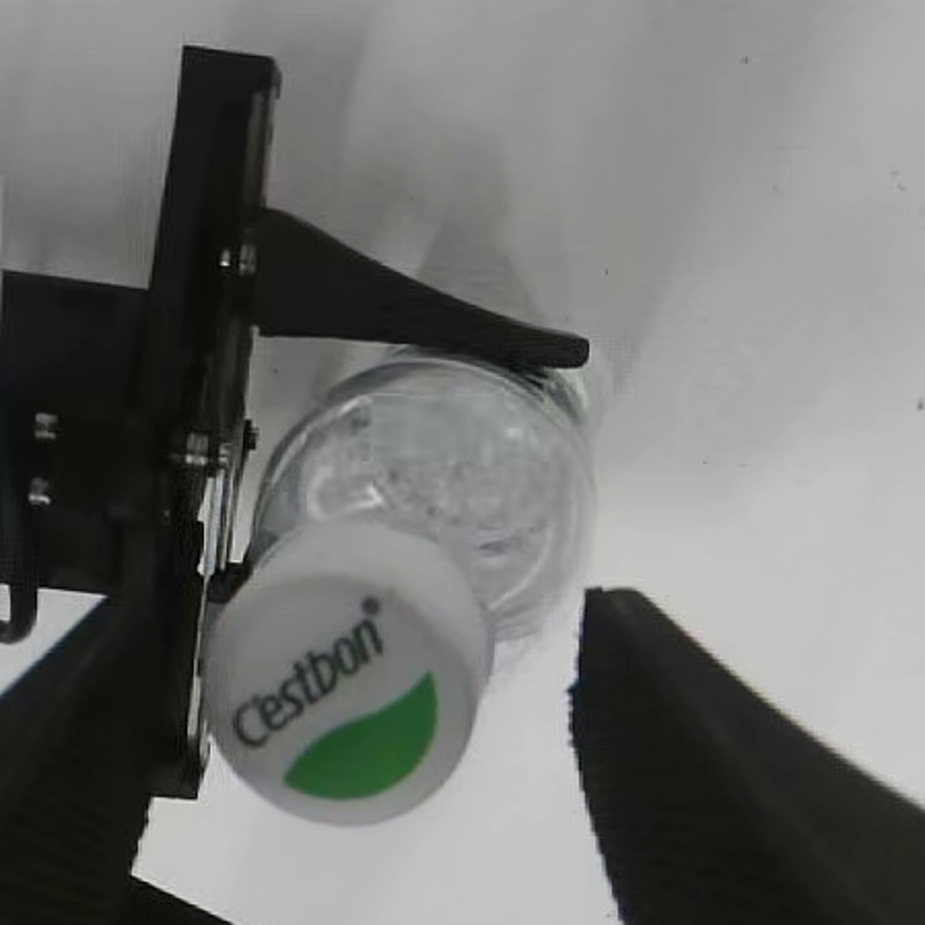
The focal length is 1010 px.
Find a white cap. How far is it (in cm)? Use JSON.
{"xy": [347, 658], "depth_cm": 11.2}
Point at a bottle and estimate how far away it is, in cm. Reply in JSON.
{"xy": [425, 505], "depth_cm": 16.9}
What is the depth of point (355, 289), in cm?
19.7
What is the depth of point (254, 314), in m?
0.199
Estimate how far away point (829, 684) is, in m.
0.279
